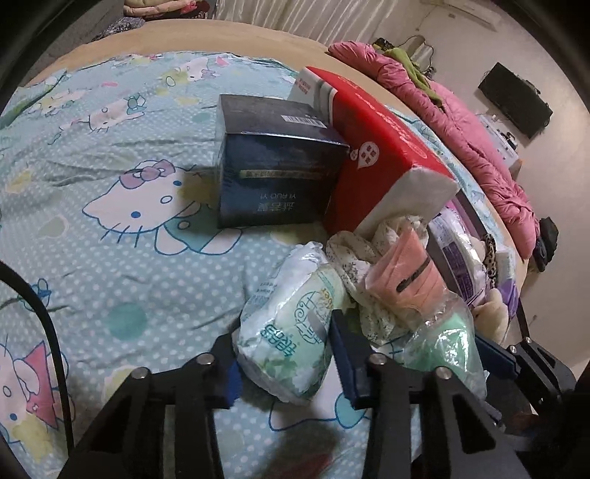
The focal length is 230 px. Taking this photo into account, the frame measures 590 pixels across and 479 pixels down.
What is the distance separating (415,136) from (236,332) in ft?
0.57

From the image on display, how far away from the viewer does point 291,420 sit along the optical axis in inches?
3.79

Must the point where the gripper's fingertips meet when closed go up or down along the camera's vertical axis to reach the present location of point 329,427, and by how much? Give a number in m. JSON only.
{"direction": "down", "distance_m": 0.059}

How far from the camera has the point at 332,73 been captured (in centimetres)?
17.5

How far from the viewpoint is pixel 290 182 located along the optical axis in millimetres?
133

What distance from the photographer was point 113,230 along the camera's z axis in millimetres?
106

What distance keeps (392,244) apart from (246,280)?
0.288ft

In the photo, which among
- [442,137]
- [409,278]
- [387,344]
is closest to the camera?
[409,278]

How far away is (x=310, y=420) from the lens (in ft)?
0.32

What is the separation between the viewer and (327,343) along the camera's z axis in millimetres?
100

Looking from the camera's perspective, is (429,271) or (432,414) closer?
(432,414)

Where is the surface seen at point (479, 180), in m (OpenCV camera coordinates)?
(0.670, -0.277, 0.569)

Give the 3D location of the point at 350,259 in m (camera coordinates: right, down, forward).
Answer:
(0.034, 0.001, 0.131)

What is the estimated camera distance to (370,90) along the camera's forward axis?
564mm

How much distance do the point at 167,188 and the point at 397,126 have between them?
171 millimetres

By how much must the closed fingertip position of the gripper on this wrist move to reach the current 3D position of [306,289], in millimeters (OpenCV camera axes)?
(7, -20, -26)

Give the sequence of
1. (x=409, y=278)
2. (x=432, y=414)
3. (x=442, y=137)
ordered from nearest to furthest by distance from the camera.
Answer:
(x=432, y=414) → (x=409, y=278) → (x=442, y=137)

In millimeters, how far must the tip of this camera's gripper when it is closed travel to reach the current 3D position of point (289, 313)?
37

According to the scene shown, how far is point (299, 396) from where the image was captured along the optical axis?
87mm

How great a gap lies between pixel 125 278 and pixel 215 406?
0.08 metres

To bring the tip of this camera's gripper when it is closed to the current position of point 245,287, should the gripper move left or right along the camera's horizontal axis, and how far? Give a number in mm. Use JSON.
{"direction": "left", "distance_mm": 27}

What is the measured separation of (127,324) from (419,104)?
103.3 centimetres

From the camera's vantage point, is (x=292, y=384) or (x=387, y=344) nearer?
(x=292, y=384)

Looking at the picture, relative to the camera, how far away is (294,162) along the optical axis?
122 millimetres

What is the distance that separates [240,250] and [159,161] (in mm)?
105

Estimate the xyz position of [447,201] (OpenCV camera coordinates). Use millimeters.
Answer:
(114, -42, 136)

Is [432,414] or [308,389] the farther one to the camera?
[308,389]
